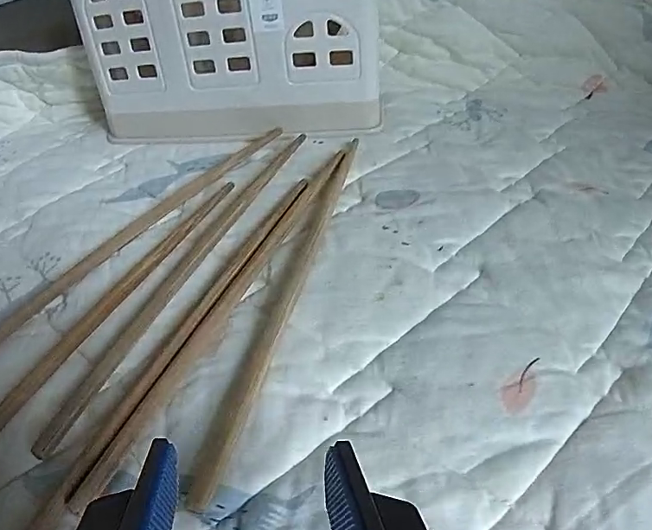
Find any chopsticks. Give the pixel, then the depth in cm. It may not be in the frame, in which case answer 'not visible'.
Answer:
(x=159, y=302), 22 centimeters
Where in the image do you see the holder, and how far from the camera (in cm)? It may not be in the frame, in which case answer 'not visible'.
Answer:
(x=223, y=37), 29 centimeters
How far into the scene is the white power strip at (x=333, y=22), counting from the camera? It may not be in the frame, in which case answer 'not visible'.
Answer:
not visible
